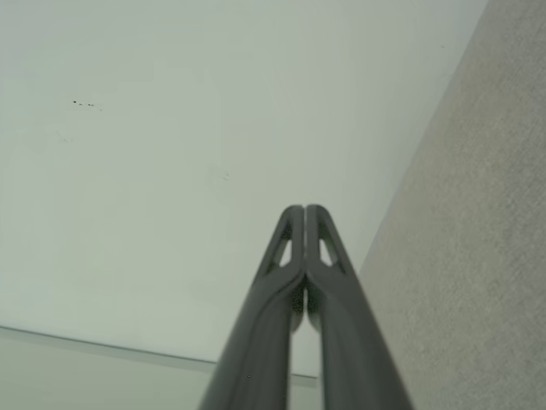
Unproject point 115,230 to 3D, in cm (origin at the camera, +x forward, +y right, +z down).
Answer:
(83.3, -32.7, 5.2)

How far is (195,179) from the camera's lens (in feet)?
2.378

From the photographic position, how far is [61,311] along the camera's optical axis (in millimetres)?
972

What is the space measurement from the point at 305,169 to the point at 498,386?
0.500 meters

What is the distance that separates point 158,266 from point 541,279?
80.1cm

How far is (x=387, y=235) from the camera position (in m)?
0.469

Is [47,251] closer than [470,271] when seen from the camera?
No

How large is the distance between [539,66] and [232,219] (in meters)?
0.612

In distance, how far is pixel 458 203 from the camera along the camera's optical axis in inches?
11.51

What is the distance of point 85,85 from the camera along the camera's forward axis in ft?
2.100

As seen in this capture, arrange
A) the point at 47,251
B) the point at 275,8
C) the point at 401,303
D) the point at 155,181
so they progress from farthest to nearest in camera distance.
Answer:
the point at 47,251 > the point at 155,181 > the point at 275,8 > the point at 401,303

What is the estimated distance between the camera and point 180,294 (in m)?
0.931

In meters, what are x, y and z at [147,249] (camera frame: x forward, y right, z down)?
(0.856, -0.270, 0.096)

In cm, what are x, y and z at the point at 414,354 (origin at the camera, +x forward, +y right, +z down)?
(32.0, 12.0, 12.6)

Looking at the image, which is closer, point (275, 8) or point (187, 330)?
point (275, 8)

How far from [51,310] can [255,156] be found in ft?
2.251

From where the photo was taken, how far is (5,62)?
635 mm

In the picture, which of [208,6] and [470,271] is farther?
[208,6]

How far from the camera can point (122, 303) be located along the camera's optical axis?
0.954 metres

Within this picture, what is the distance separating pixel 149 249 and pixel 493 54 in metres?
0.749

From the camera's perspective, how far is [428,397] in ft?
0.935

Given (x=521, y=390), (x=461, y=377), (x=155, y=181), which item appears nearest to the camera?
(x=521, y=390)

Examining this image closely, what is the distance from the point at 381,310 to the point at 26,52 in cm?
65.1
